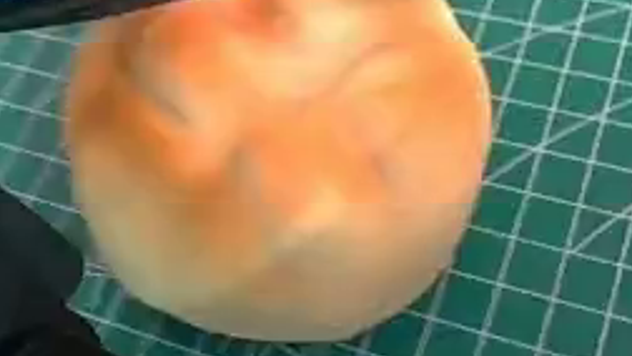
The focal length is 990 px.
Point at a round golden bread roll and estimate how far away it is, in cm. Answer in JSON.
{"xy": [277, 151], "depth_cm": 14.9}
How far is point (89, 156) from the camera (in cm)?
16.5
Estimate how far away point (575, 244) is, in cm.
18.1
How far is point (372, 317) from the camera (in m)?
0.164
